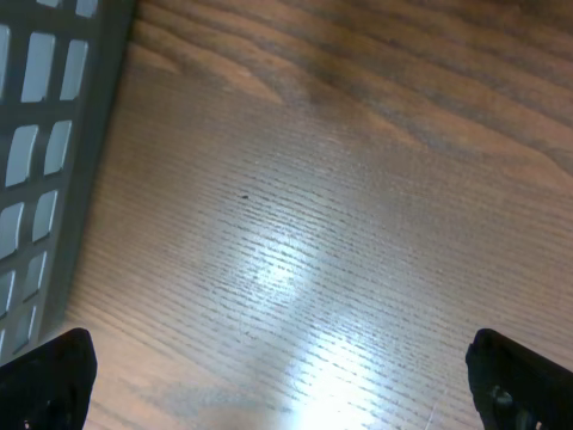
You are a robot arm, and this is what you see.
Which has the larger depth value, point (127, 294) or point (61, 244)?
=> Point (127, 294).
Roughly how far is point (184, 191) from point (61, 244) in the actual scene? A rough figure will do.
=> Around 0.08 metres.
Please compute the straight-line distance between point (160, 384) and point (482, 361). A rough figure will do.
=> Around 0.24 metres.
What's the distance from my viewpoint to point (482, 361)? A rough figure will do.
=> Around 0.09 metres.
Tell me the distance from the viewpoint to point (330, 339). A rough figure will do.
=> Around 0.23 metres.
Could you work out the distance between point (558, 206) and point (330, 339)? A rough figure will do.
=> Around 0.14 metres.
